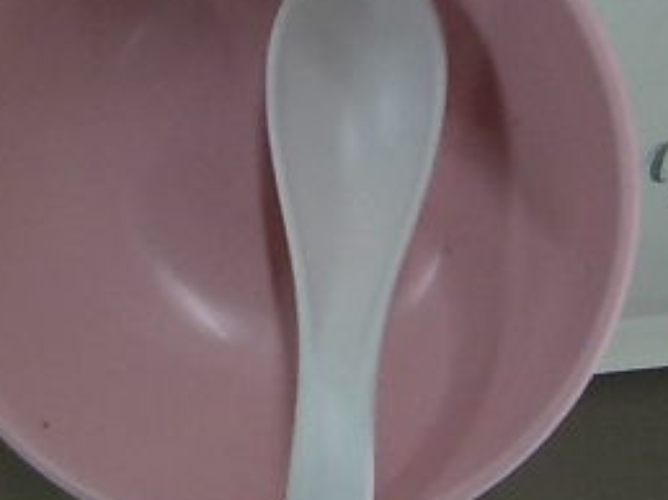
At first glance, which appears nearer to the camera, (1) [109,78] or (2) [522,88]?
(2) [522,88]

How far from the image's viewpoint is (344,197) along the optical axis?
0.248 m

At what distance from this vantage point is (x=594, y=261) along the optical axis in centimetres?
21.3

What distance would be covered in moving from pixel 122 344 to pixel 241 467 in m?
0.037

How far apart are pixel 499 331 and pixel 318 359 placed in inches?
1.46

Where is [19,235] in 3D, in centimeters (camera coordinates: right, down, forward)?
(-6.7, -0.3, 24.9)

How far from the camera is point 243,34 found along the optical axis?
0.254 meters

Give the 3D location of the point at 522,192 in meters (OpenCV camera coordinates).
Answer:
(0.036, -0.011, 0.234)

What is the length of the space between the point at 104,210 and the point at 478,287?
8.3cm

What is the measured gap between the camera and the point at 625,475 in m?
0.327

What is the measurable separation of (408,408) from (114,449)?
0.061 m

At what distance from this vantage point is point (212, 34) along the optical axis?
25.4 centimetres

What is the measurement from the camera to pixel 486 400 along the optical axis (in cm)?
23.1

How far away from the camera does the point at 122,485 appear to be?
0.245 meters

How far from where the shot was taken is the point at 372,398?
0.244 meters

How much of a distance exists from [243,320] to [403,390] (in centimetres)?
4.3

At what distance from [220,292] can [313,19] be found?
67 millimetres

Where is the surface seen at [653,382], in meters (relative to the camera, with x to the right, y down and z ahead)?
(0.081, 0.033, 0.321)

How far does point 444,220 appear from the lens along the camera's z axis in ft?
0.828
